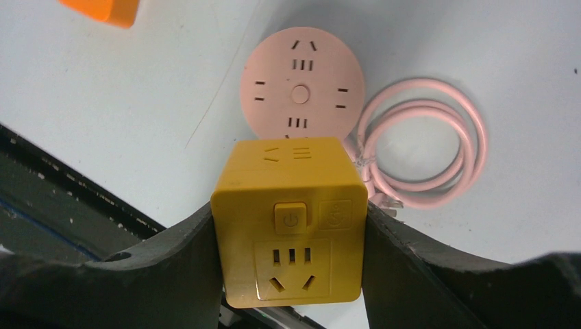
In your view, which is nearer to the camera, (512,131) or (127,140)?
(512,131)

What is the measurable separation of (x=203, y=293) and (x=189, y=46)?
23.5 centimetres

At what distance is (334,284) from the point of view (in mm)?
119

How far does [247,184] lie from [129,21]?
23.9cm

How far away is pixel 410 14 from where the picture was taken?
235 millimetres

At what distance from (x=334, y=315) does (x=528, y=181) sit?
0.235 meters

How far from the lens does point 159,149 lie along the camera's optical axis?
300mm

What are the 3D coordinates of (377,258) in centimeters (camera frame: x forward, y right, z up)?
(10.3, 3.0, -3.2)

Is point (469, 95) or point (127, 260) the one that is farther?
point (469, 95)

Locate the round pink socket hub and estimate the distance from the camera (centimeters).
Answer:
(301,88), 23.5 centimeters

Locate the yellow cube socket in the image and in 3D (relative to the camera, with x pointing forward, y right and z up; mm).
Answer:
[287,185], at (107, -2, -7)

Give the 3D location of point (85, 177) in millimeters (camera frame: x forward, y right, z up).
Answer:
(322, -229, -13)

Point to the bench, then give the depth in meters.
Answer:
(122,103), 0.291 meters

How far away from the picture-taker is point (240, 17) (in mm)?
253

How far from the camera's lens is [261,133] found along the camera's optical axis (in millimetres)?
252

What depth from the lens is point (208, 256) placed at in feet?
0.339

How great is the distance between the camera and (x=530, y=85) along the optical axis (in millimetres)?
238

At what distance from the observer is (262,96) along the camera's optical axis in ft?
0.794

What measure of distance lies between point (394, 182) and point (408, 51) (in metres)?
0.113

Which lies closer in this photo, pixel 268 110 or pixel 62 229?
pixel 268 110
